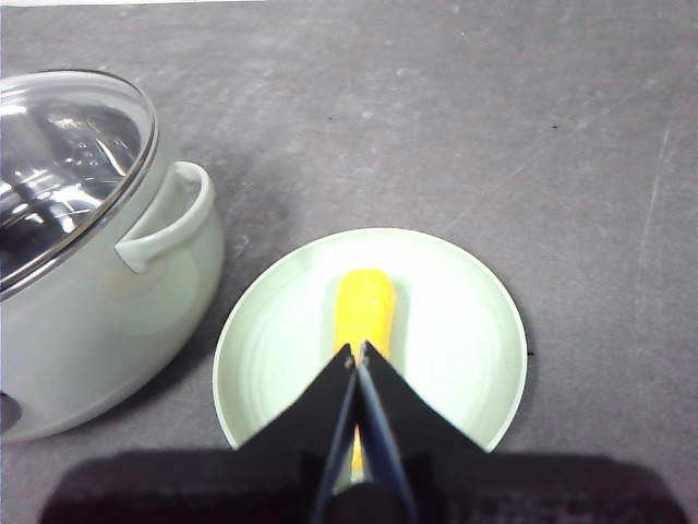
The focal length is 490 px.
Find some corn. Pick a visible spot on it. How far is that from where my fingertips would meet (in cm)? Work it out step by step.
Where the fingertips would meet: at (357, 355), depth: about 13.4 cm
Corn: at (362, 306), depth: about 31.8 cm
Ahead = object depth - fingertip depth = 31.8 - 13.4 = 18.4 cm
Right of the fingertips: about 0.3 cm
Down from the fingertips: about 0.4 cm
Distance = sqrt(ahead^2 + right^2 + down^2) = sqrt(18.4^2 + 0.3^2 + 0.4^2) = 18.4 cm
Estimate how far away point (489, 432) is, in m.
0.278
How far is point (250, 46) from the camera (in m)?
0.665
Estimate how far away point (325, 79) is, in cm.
58.3
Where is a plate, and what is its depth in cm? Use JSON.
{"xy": [459, 329], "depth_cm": 33.8}
